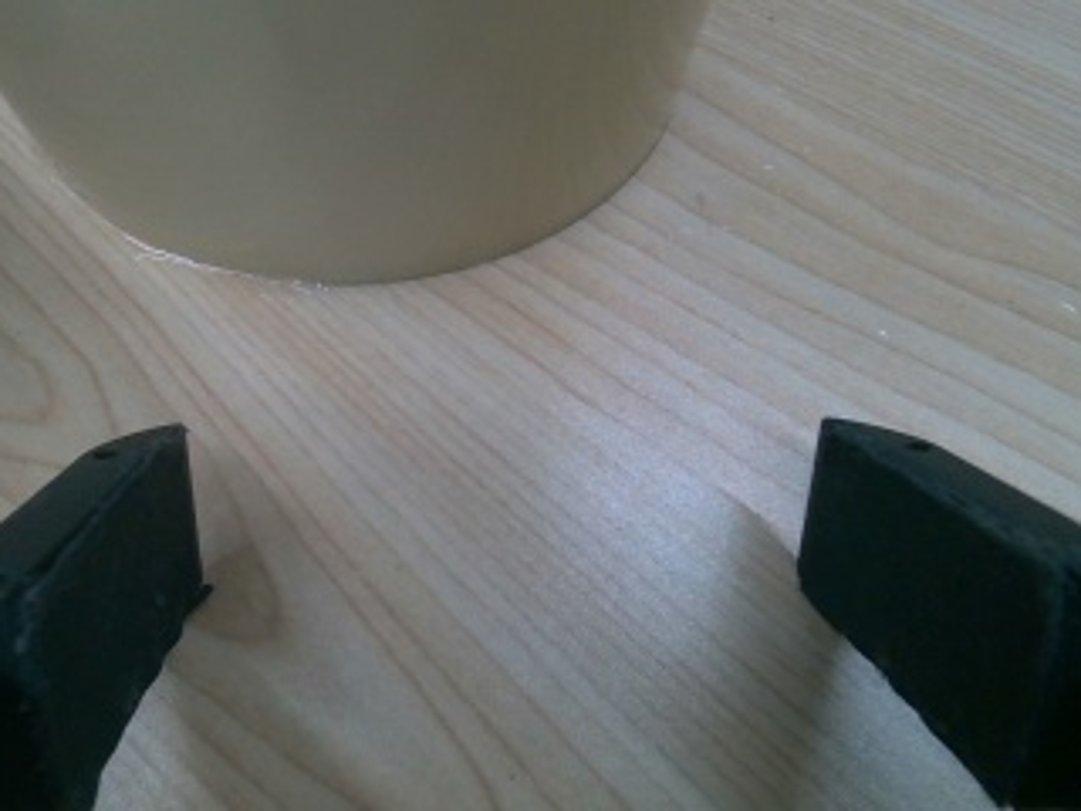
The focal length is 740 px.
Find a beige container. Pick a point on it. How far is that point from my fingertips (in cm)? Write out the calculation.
Where the fingertips would meet: pixel (496, 448), depth ≈ 11.2 cm
Beige container: pixel (305, 140), depth ≈ 9.6 cm
Forward = object depth − fingertip depth = 9.6 − 11.2 = -1.6 cm
Right of the fingertips ≈ -2.6 cm
Down from the fingertips ≈ -4.1 cm
Straight-line distance = √(forward² + right² + down²) = √((-1.6)² + (-2.6)² + (-4.1)²) = 5.1 cm
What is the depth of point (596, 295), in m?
0.123
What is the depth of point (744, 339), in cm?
11.8
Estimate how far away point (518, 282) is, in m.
0.124
